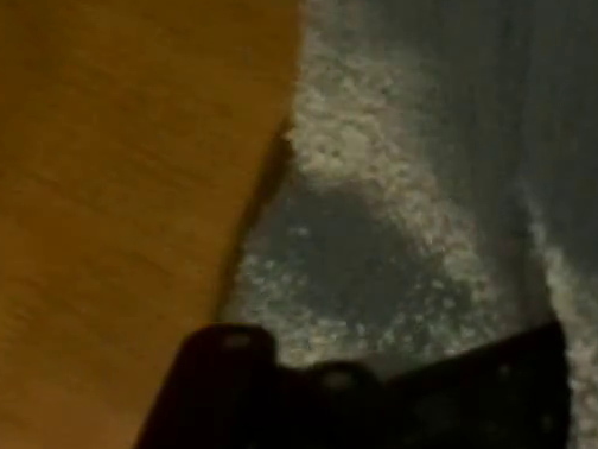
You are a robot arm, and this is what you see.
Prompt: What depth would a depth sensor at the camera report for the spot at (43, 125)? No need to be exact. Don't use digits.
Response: twenty-one centimetres

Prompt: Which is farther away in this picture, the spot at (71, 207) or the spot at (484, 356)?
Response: the spot at (71, 207)

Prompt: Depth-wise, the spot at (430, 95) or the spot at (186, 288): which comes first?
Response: the spot at (430, 95)

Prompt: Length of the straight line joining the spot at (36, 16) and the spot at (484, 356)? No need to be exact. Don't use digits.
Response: thirteen centimetres

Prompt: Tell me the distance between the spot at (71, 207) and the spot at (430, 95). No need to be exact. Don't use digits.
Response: nine centimetres

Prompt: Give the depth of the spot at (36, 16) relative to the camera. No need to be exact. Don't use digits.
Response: twenty centimetres

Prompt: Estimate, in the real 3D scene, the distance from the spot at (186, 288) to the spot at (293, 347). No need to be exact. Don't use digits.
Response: three centimetres

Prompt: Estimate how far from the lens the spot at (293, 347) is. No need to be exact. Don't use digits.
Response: twenty centimetres

